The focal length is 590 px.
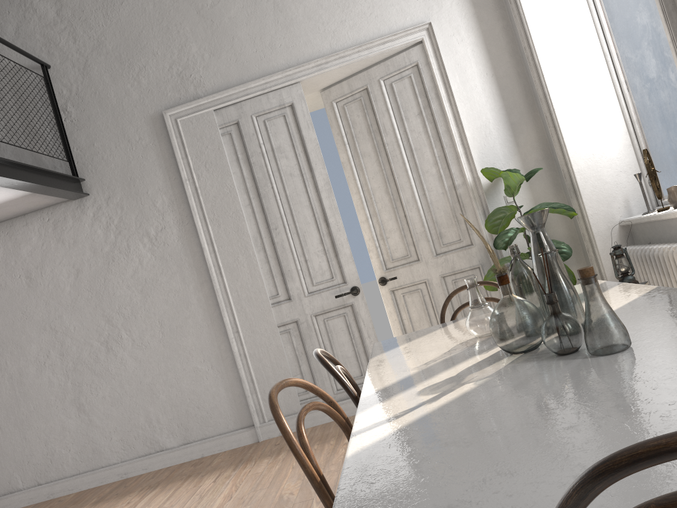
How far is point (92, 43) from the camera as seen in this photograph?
5124 mm

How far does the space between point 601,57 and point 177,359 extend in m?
4.15

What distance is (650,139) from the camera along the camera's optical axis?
13.6ft

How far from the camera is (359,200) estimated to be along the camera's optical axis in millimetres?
5294

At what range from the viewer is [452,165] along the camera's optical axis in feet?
16.0

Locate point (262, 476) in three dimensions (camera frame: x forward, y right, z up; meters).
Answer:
(3.96, -0.52, -1.47)

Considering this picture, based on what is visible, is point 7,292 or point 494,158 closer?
point 494,158

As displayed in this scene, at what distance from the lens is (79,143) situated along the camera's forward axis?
16.8ft

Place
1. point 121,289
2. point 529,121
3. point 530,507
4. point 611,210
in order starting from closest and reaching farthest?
1. point 530,507
2. point 611,210
3. point 529,121
4. point 121,289

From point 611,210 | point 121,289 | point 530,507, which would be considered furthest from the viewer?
point 121,289

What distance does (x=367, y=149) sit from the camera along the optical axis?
17.2ft

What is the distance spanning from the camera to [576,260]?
473cm

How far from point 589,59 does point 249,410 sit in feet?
12.7

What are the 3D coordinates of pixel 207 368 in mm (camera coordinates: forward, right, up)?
(5026, -1119, -940)

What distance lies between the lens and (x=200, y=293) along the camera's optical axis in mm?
5030

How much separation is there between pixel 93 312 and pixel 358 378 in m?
2.37

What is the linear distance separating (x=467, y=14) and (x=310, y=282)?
8.40 ft

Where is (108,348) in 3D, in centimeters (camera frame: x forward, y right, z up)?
(511, -200, -78)

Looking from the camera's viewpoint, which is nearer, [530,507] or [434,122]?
[530,507]

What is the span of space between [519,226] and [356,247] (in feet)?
137

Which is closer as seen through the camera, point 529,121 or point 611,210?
point 611,210

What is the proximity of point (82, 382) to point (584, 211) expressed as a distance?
439cm

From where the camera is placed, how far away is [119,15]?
16.7 feet
